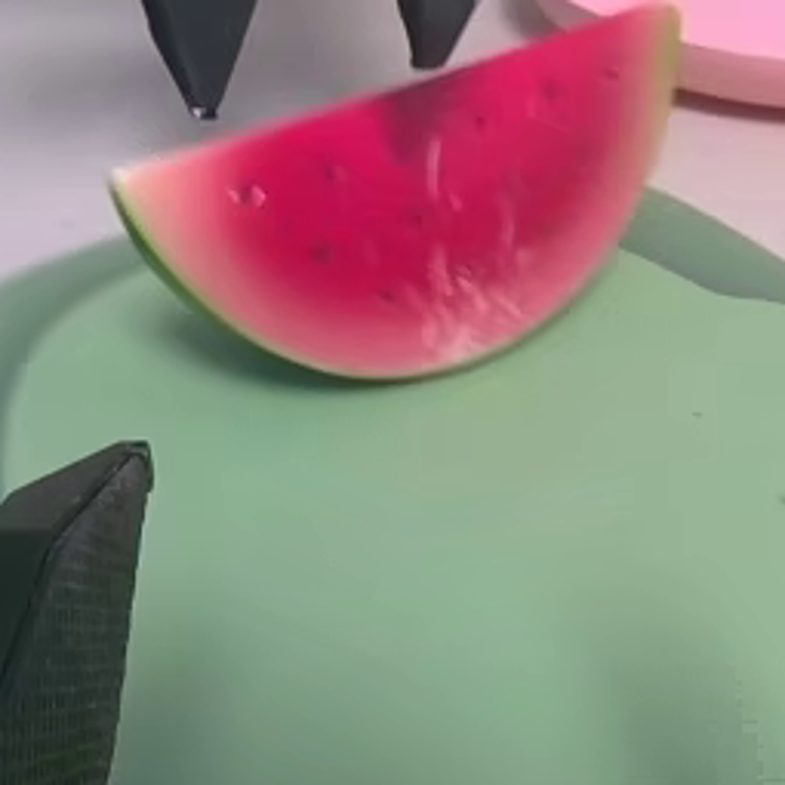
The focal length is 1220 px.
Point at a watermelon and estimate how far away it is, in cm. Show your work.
Position in the image: (398, 235)
Opposite edges: (391, 92), (476, 362)
Size in pixels = √((476 - 391)² + (362 - 92)²) = 283 px
Actual size ≈ 5.9 cm
Depth = focal length · actual size / size in pixels = 1220 · 5.9 / 283 = 25.4 cm
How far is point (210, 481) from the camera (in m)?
0.231
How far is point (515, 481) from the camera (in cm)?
23.2
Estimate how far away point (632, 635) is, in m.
0.203
